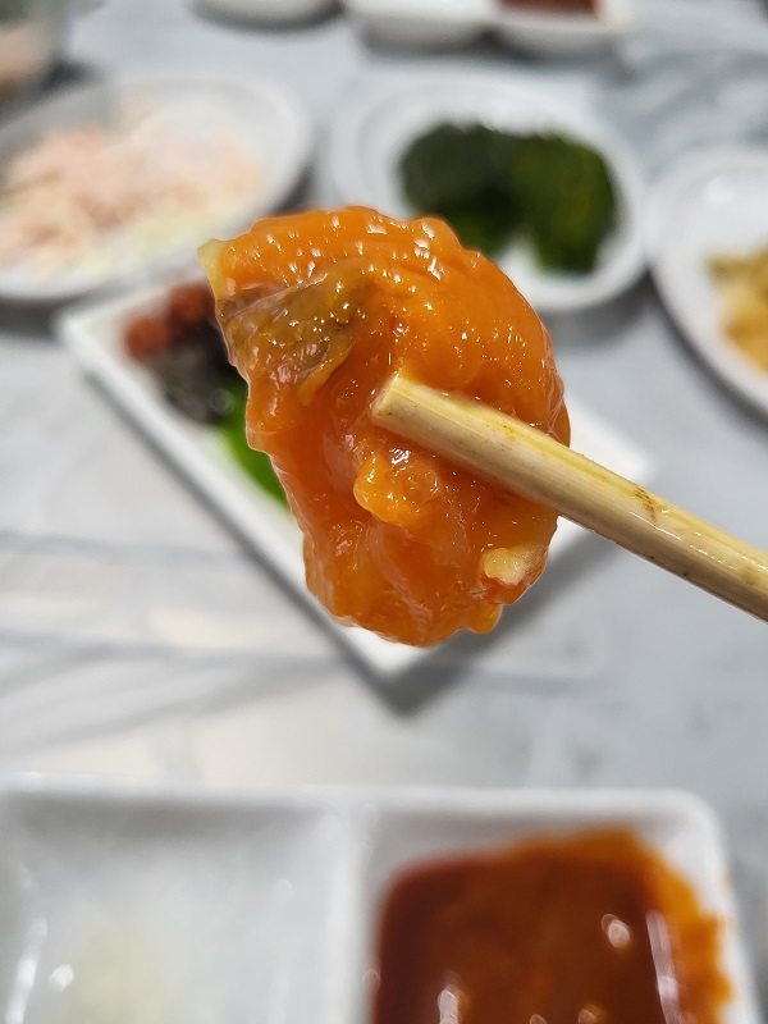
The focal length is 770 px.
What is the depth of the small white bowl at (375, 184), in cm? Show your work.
Edge pixels: (336, 105), (643, 272)
Actual size ≈ 15.4 cm
Size in pixels = √((643 − 336)² + (272 − 105)²) = 349 px
Depth = focal length × actual size ÷ size in pixels = 770 × 15.4 ÷ 349 = 34.0 cm
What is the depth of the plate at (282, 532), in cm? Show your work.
Edge pixels: (86, 307), (425, 661)
Actual size ≈ 16.4 cm
Size in pixels = √((425 − 86)² + (661 − 307)²) = 490 px
Depth = focal length × actual size ÷ size in pixels = 770 × 16.4 ÷ 490 = 25.8 cm
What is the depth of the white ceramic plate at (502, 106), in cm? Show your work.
Edge pixels: (344, 95), (647, 264)
Actual size ≈ 15.2 cm
Size in pixels = √((647 − 344)² + (264 − 95)²) = 347 px
Depth = focal length × actual size ÷ size in pixels = 770 × 15.2 ÷ 347 = 33.7 cm
